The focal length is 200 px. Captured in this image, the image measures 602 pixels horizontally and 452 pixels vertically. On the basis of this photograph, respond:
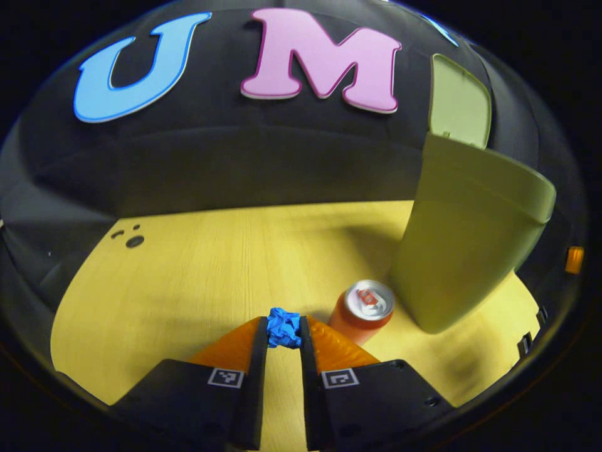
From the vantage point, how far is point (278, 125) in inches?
14.44

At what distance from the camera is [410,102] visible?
355 mm

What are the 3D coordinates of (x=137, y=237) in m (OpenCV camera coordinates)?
(-0.415, 0.030, 0.387)

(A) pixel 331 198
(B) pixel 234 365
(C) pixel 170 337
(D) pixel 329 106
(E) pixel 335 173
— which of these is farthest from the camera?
(A) pixel 331 198

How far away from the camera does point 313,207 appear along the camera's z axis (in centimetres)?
59.1

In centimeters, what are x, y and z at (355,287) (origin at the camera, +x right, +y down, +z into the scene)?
(5.8, 7.2, 19.7)

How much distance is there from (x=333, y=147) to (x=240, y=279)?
0.38 metres

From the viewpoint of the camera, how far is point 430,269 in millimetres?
245

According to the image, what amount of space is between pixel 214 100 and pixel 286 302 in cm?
43.7

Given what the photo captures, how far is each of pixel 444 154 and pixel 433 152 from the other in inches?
0.93

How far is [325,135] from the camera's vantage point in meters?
0.41

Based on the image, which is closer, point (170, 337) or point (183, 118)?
point (170, 337)

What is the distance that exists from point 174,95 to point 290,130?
0.26 m

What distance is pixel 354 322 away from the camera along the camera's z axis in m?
0.17

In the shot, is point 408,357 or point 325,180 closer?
point 408,357

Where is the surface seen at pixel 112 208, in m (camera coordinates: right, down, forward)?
(-0.522, -0.064, 0.375)

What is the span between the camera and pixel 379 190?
1.874ft

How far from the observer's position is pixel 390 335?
24.2cm

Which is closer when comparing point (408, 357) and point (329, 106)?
point (408, 357)

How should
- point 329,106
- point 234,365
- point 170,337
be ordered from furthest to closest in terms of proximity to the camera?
point 329,106
point 170,337
point 234,365

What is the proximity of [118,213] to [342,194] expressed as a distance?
0.66 m

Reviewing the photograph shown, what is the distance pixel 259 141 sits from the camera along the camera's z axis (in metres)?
0.38

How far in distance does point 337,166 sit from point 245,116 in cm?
25.5
